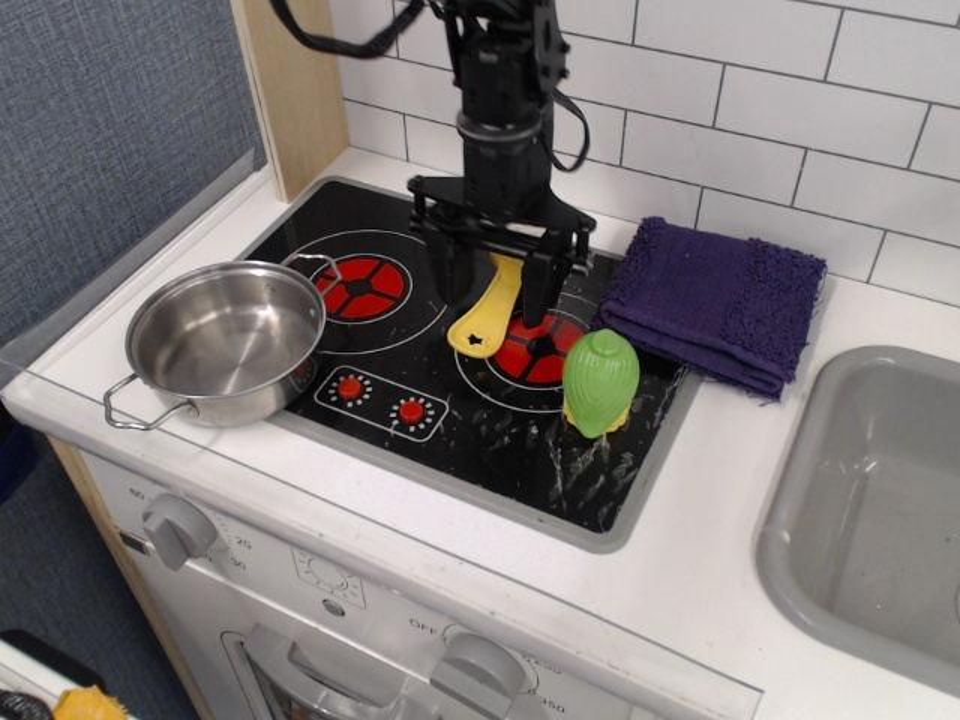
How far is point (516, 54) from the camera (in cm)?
39.9
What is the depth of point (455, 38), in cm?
40.7
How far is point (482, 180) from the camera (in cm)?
44.1
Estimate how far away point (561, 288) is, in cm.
48.6
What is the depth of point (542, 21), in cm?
38.5
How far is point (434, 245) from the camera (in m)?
0.476
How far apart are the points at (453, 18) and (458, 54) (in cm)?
1.8
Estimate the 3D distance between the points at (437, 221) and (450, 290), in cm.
4.1
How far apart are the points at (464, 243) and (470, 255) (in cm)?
1.3
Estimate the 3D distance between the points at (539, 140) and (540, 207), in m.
0.033
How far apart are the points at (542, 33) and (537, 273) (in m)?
0.117
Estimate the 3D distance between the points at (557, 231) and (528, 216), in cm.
1.8
